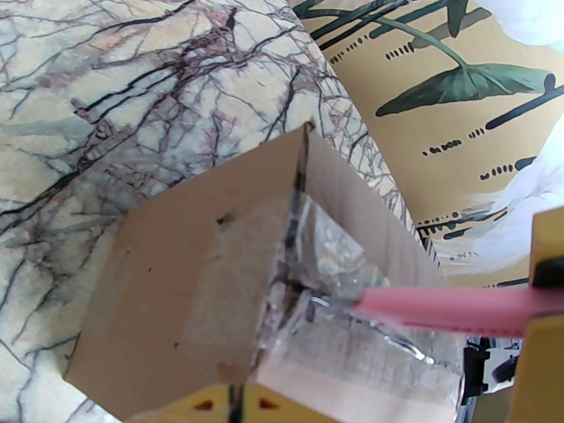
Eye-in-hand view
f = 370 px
Input: Facing the same way as the lens, would the pink cutter be off to your right or left?
Output: right
Input: After giving the photo a quarter turn to the left, is the gripper below or above the pink cutter?
Output: below
